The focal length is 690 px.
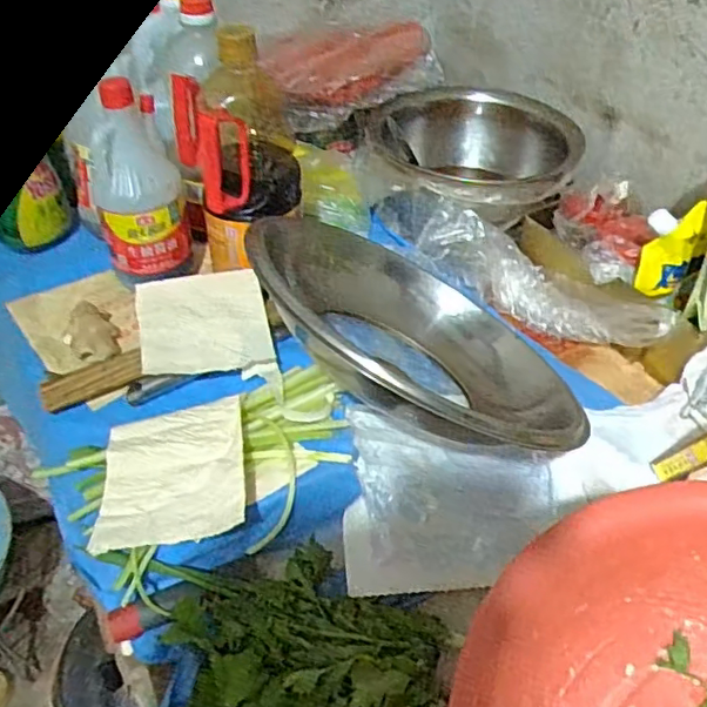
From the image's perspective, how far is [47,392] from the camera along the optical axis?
0.619m

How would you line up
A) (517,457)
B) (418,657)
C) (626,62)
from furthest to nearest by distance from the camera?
(626,62) > (517,457) > (418,657)

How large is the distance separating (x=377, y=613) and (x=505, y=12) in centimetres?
89.0

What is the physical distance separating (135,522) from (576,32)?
0.804 m

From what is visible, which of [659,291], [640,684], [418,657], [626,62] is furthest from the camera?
[626,62]

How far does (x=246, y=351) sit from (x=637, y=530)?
1.229ft

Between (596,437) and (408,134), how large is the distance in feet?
1.590

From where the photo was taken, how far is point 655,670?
1.311ft

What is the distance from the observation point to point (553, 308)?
2.638ft

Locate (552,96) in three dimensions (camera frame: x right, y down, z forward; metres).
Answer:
(0.287, -0.371, 0.998)

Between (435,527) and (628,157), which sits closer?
(435,527)

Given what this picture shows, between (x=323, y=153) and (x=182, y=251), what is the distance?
0.349 m

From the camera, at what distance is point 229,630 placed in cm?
48.3

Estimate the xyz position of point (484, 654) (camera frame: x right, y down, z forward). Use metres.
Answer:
(0.064, 0.147, 0.342)

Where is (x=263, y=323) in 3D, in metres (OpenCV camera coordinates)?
(-0.085, -0.028, 0.657)

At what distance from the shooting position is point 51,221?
32.00 inches

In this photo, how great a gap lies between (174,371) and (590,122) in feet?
2.190

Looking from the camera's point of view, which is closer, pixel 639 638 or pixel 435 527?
pixel 639 638

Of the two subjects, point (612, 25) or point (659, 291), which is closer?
point (659, 291)

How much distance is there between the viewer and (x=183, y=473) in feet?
1.801

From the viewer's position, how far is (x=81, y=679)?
1.081m

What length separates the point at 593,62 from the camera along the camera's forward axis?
0.891 m

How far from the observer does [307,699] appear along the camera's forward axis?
440mm
